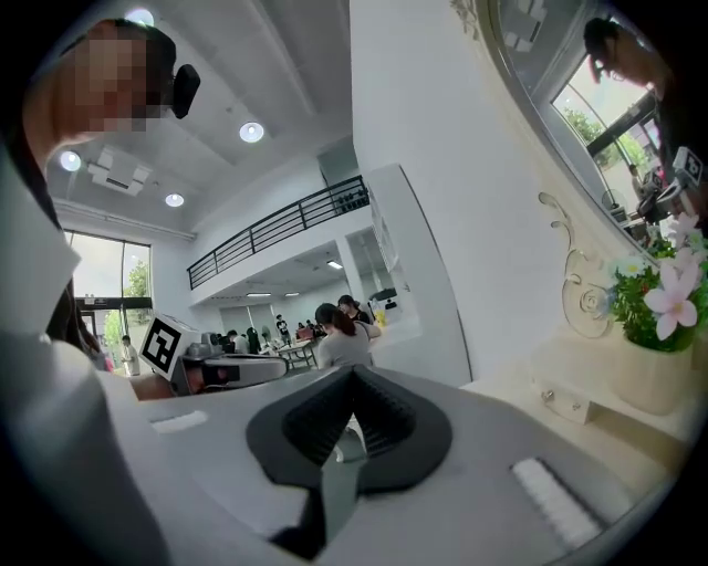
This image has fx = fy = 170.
camera range gap pixel (308,164) over pixel (351,279): 0.58 m
measured distance pixel (282,371) to pixel (308,164): 5.15 m
pixel (301,303)/pixel (462,157) farther from lens: pixel (301,303)
pixel (282,371) camera distance: 0.18 m
spatial distance pixel (301,303) to pixel (372,344): 5.35 m
pixel (384,305) z-depth: 2.46 m
